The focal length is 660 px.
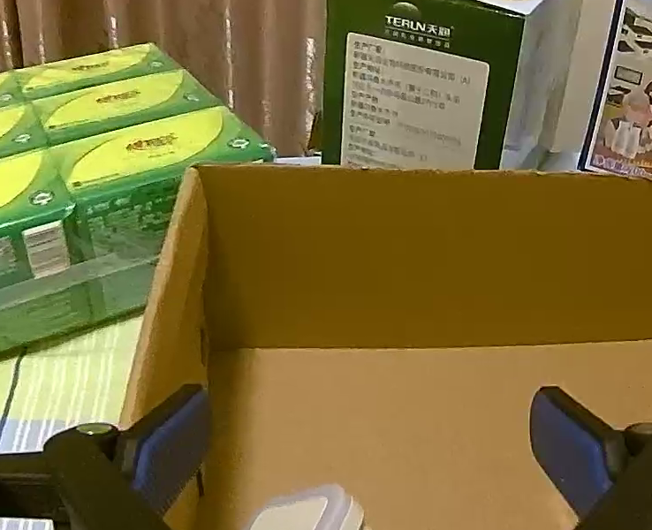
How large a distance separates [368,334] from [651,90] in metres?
0.354

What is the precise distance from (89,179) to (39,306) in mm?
82

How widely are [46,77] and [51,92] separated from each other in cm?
3.8

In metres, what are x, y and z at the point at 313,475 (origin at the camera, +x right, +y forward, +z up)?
(-0.008, 0.333, -0.110)

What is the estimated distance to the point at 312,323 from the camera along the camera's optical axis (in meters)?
0.389

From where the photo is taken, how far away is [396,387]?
15.05 inches

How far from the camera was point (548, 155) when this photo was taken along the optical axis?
62.4 cm

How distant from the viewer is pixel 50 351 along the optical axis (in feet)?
1.279

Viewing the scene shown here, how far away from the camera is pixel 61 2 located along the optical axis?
115.4 cm

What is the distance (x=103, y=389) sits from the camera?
0.371 m

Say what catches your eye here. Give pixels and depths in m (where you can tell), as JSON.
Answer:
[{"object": "open cardboard box", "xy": [462, 248], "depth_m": 0.356}, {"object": "small clear-lidded white case", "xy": [302, 528]}]

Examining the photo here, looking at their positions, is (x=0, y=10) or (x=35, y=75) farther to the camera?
(x=0, y=10)

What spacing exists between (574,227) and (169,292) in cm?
22.3

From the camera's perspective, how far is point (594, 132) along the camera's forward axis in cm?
57.6

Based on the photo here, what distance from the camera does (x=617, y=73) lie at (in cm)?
53.4

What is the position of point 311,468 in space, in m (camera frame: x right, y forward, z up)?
(-0.009, 0.337, -0.107)

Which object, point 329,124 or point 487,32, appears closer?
point 487,32

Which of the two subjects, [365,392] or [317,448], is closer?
[317,448]
